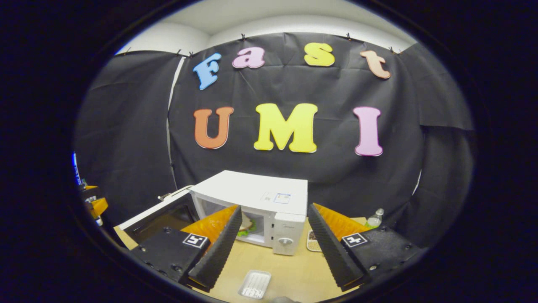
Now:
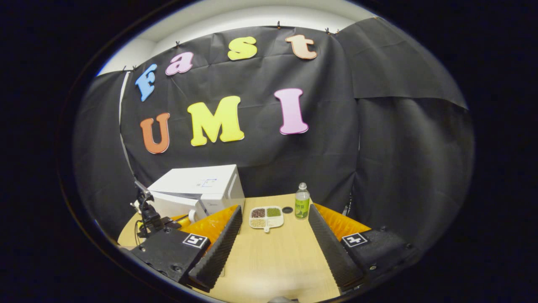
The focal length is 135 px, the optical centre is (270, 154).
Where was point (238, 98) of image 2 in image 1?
[315, 107]
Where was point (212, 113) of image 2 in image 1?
[285, 118]
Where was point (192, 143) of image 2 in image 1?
[255, 146]
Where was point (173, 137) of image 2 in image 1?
[233, 135]
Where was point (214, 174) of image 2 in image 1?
[285, 188]
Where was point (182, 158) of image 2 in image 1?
[237, 160]
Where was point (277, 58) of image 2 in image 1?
[355, 72]
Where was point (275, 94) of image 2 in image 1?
[355, 111]
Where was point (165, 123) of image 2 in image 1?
[227, 119]
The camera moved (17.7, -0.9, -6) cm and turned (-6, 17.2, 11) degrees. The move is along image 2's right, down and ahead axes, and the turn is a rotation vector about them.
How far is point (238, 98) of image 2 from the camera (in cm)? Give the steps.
In image 1: (315, 107)
Lens distortion: too large to triangulate
Estimated depth ≈ 74.5 cm
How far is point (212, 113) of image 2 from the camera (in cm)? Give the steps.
In image 1: (285, 118)
Lens distortion: too large to triangulate
Estimated depth ≈ 75.3 cm
